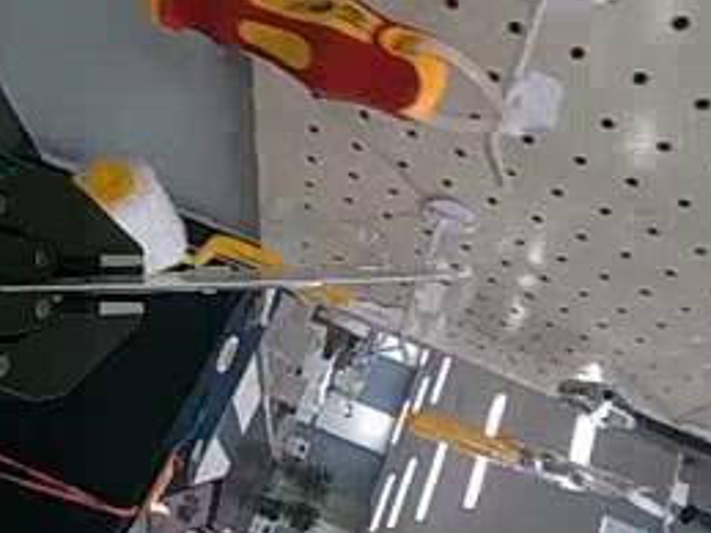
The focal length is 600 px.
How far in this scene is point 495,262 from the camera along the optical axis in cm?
41.1

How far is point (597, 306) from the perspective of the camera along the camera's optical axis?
16.10 inches

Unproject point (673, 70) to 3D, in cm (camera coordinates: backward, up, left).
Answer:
(-24.2, 8.1, -13.2)

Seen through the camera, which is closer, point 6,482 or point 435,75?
point 435,75

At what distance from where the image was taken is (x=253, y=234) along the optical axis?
57.5 centimetres

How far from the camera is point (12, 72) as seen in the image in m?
0.506

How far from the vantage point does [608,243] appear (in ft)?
1.143

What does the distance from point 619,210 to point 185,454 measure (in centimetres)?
161.2

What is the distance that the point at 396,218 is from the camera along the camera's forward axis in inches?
16.19

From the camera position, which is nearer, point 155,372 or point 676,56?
point 676,56

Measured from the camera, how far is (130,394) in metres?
1.548

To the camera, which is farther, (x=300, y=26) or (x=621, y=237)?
(x=621, y=237)

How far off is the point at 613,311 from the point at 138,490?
4.462ft

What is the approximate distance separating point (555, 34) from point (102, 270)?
8.21 inches

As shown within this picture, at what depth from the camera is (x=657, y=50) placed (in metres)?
0.238

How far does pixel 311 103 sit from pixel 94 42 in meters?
0.185

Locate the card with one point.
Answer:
(267,281)

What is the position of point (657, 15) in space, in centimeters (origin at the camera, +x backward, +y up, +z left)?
(-22.7, 9.7, -11.7)
